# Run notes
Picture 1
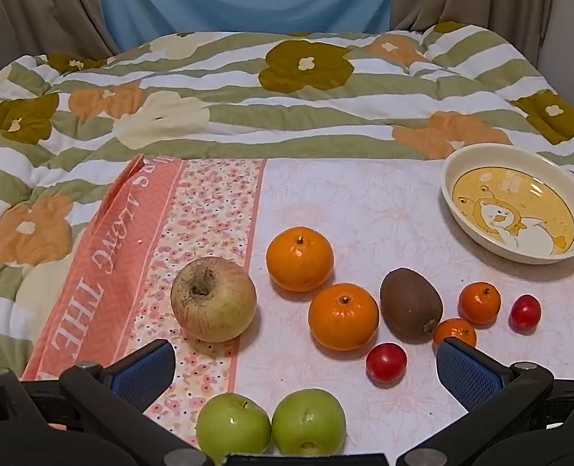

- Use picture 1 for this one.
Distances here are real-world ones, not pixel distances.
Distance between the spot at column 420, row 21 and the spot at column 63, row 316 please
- roughly 1416 millimetres
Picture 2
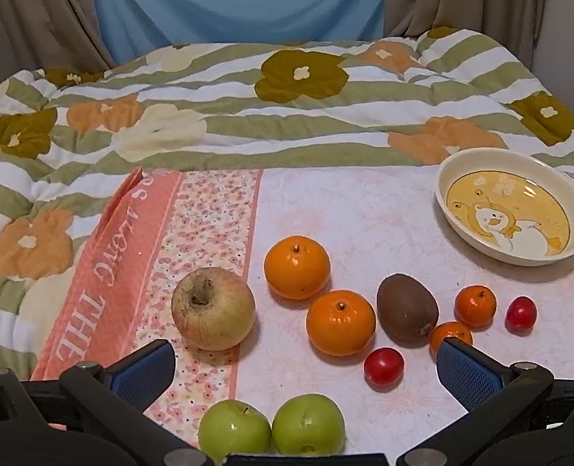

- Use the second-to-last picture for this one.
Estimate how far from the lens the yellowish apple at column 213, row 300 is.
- Roughly 315 millimetres from the viewpoint.
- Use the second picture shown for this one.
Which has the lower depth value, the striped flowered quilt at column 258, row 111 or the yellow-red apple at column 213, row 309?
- The nearer one is the yellow-red apple.
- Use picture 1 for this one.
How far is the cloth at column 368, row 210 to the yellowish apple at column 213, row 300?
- Somewhere around 218 millimetres.
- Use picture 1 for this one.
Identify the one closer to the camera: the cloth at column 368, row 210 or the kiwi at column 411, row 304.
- The kiwi is closer.
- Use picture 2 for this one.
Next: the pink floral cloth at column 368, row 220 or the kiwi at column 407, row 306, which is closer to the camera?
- It looks like the kiwi is nearer.
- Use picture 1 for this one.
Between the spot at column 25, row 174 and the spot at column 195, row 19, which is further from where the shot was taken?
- the spot at column 195, row 19
